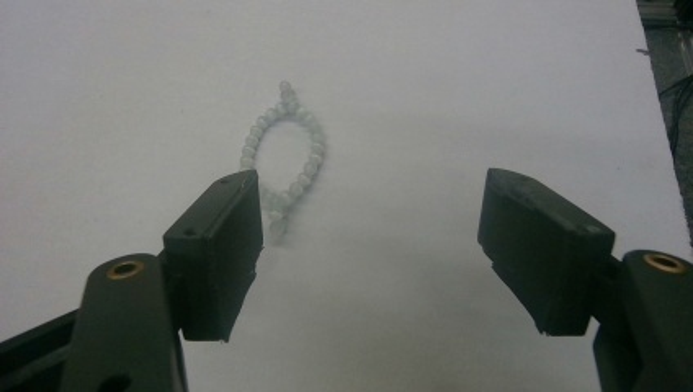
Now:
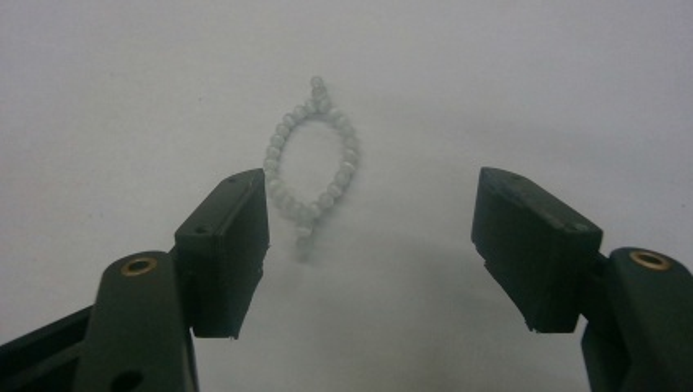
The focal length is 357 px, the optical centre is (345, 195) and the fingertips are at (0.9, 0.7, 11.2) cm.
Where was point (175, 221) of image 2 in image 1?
[163, 224]
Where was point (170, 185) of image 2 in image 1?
[157, 190]
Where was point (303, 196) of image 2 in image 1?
[275, 187]
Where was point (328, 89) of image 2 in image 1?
[297, 92]
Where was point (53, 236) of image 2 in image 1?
[52, 241]
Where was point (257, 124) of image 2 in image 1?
[234, 130]
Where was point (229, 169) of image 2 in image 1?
[209, 170]
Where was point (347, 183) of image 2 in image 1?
[315, 173]
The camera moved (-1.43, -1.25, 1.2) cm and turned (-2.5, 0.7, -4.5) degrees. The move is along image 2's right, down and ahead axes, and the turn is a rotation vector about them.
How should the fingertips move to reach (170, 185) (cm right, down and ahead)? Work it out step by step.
In image 1: (157, 190)
Lens distortion: small
Without the rotation = (157, 190) rotated by (2.5, -0.7, 4.5) degrees = (153, 159)
Parallax in y = 159 - 185 = -26 px
Pixels from centre = 159 - 195 = -36 px
Depth = (focal length · move down - pixels from centre · move ahead) / parallax = (357 · (-1.25) - (-36) · 1.2) / (-26) = (-446.25 - (-43.2)) / (-26) = -403.05 / (-26) = 15.5 cm
Right of the camera = (x - centre x) · depth / focal length = (170 - 345) · 15.5 / 357 = -7.6 cm
Down from the camera = (y - centre y) · depth / focal length = (185 - 195) · 15.5 / 357 = -0.4 cm
From the fingertips = (right, down, depth) - fingertips = (-7.6, -0.4, 15.5) - (0.9, 0.7, 11.2) = (-8.5, -1.1, 4.3) cm
Between the fingers? no
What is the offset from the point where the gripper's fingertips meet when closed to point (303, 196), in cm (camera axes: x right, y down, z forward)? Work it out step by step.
In image 1: (275, 187)
Lens distortion: small
Without the rotation = (275, 187) rotated by (2.5, -0.7, 4.5) degrees = (272, 166)
Parallax in x = 272 - 303 = -31 px
Pixels from centre = 272 - 345 = -73 px
Depth = (focal length · move right - pixels from centre · move ahead) / parallax = (357 · (-1.43) - (-73) · 1.2) / (-31) = (-510.51 - (-87.6)) / (-31) = -422.91 / (-31) = 13.6 cm
Right of the camera = (x - centre x) · depth / focal length = (303 - 345) · 13.6 / 357 = -1.6 cm
Down from the camera = (y - centre y) · depth / focal length = (196 - 195) · 13.6 / 357 = 0.0 cm
From the fingertips = (right, down, depth) - fingertips = (-1.6, 0.0, 13.6) - (0.9, 0.7, 11.2) = (-2.5, -0.7, 2.4) cm
Between the fingers? no
